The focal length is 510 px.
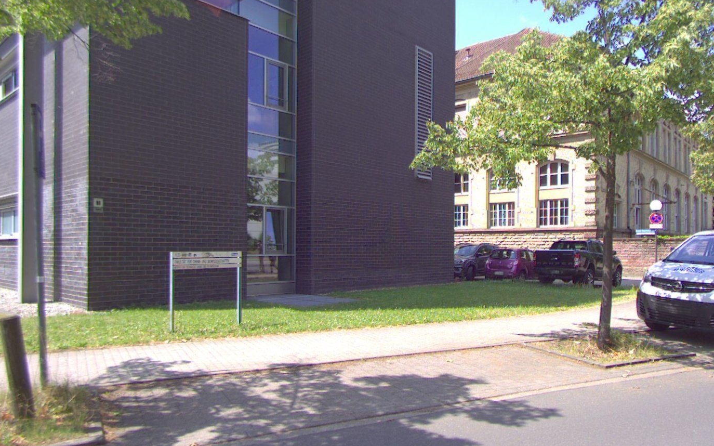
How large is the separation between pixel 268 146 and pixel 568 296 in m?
9.20

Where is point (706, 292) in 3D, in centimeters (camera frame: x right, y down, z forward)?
(560, 107, 800)

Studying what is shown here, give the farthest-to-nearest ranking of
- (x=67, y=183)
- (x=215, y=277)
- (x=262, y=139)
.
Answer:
1. (x=262, y=139)
2. (x=215, y=277)
3. (x=67, y=183)

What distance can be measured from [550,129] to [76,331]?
8730mm

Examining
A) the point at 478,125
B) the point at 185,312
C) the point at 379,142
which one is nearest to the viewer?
the point at 478,125

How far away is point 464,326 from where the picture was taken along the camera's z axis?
29.3 ft

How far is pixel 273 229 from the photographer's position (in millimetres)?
16142

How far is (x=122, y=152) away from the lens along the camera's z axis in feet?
37.0

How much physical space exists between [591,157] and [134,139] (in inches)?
364

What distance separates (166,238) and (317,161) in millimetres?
5167

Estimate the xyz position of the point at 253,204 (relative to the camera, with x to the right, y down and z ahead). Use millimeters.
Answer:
(-3415, -595, 17020)

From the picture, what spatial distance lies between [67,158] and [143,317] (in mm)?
4414

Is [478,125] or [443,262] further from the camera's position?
[443,262]

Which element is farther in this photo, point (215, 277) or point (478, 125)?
point (215, 277)

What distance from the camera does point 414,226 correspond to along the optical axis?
18.9 metres

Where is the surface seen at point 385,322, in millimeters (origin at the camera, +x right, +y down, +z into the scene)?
(521, 1730, 9229)

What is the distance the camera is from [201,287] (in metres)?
12.5

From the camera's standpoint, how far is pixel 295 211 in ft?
50.6

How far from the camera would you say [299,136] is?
1538 centimetres

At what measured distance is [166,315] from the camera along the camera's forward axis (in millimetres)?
9266

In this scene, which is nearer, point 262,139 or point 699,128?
point 699,128

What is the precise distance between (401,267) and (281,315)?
8.98m

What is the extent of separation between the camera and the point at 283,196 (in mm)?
15652
